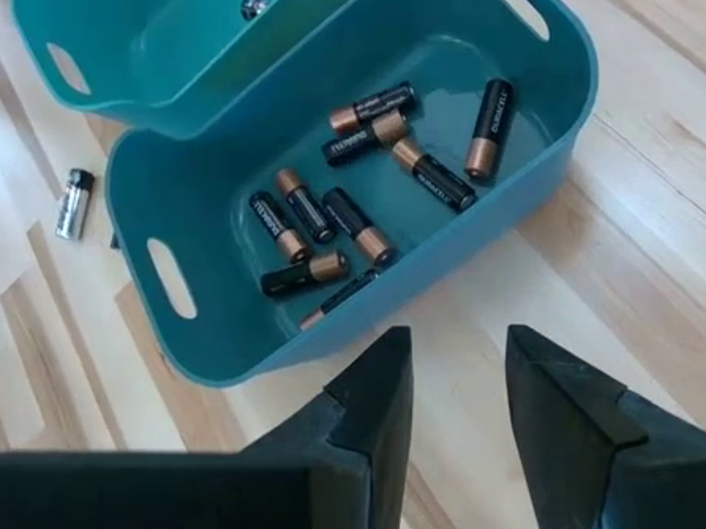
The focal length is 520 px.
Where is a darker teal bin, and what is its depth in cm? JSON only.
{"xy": [425, 30], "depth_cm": 27.8}
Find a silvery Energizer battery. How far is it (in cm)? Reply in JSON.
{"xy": [81, 179], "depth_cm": 35.6}
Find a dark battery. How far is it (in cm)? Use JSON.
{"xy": [302, 202], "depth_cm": 28.1}
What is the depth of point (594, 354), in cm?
22.9
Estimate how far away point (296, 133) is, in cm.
29.5
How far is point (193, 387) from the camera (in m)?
0.300
